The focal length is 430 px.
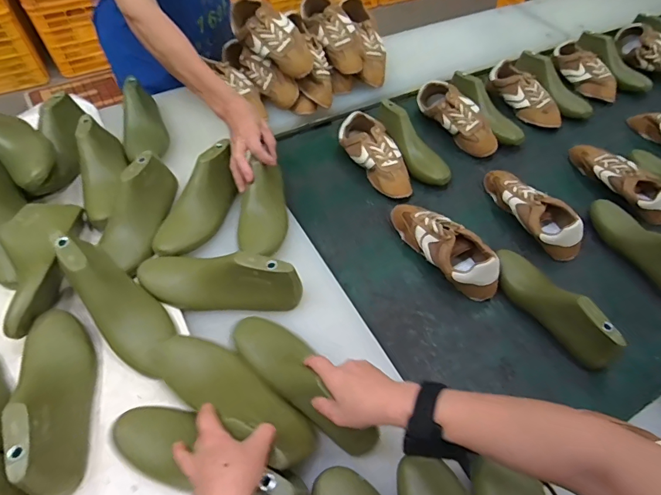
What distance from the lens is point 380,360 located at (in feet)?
2.044

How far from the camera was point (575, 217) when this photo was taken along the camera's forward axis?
768 mm

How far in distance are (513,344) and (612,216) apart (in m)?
0.369

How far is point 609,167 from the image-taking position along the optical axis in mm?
871

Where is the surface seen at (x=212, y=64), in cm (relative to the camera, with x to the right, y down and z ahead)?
(-25.5, -40.4, 99.8)

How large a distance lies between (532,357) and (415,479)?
0.948 feet

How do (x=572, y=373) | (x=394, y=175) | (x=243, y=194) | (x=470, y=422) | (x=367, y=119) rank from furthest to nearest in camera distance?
1. (x=367, y=119)
2. (x=394, y=175)
3. (x=243, y=194)
4. (x=572, y=373)
5. (x=470, y=422)

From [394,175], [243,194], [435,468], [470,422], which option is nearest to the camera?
[470,422]

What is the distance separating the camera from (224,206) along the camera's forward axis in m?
0.779

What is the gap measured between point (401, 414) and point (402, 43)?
1.813 metres

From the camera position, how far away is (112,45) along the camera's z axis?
1086 millimetres

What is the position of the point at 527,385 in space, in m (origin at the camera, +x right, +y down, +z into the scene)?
(0.297, 0.209, 0.615)

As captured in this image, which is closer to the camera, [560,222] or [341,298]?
[341,298]

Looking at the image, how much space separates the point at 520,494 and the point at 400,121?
73.1 centimetres

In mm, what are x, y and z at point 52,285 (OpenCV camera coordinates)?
(-421, 59, 703)

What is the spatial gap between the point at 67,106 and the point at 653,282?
1187mm

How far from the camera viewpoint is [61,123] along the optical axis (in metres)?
0.910

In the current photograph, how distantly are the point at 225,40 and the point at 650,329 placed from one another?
1104mm

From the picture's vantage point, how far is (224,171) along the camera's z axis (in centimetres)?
78.9

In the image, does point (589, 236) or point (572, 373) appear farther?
point (589, 236)

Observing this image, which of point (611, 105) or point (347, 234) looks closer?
point (347, 234)

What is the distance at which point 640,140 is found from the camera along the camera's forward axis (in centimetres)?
103.1

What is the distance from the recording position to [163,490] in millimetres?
526
